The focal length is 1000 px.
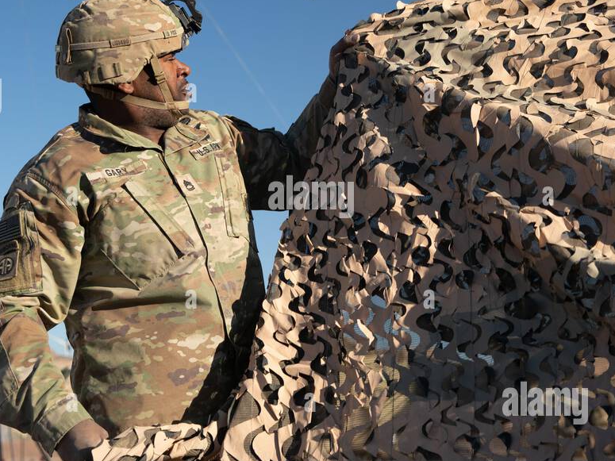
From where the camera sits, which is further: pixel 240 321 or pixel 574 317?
pixel 240 321

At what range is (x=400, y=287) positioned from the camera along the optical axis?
2.67 metres

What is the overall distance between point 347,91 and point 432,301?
903 millimetres

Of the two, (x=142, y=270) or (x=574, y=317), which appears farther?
(x=142, y=270)

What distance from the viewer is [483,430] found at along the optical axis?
237cm

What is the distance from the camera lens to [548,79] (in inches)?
113

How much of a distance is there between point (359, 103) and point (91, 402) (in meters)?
1.24

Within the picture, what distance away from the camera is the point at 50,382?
8.69ft

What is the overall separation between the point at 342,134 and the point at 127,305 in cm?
84

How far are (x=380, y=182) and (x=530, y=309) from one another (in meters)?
0.62

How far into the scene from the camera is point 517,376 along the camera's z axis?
2.41 meters

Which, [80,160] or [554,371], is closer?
[554,371]

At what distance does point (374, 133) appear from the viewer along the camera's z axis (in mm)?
3000

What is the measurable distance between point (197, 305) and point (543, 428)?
115cm

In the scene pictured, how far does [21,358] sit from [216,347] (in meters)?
0.59

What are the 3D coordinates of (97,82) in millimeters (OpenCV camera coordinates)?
(-669, -472, 3174)

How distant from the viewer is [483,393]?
95.4 inches

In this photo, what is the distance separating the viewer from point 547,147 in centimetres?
253

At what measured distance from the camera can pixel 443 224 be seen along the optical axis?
8.92ft

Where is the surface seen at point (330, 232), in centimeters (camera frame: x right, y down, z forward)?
(7, 1, 293)

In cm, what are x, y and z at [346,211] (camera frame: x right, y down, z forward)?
(11, -6, 292)
